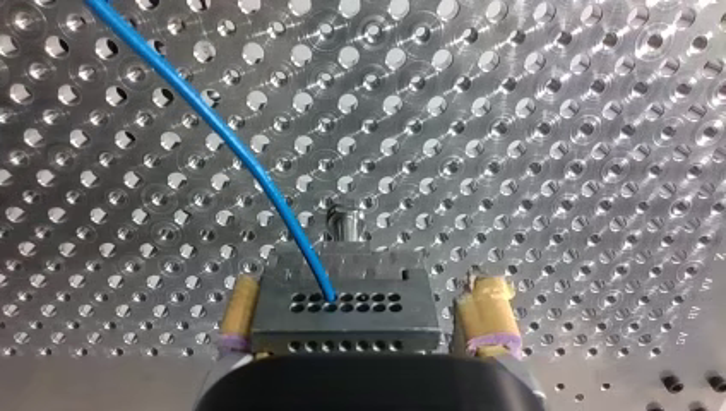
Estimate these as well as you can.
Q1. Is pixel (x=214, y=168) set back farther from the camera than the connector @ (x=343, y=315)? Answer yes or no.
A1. yes

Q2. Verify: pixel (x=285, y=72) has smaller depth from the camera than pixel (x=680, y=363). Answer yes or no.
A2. yes

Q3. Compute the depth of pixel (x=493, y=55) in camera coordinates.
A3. Around 22 centimetres.

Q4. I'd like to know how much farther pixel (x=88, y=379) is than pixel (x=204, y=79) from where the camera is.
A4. 9 centimetres behind.

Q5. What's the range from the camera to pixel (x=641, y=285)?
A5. Roughly 29 centimetres.

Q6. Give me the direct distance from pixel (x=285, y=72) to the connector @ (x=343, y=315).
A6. I get 13 centimetres.

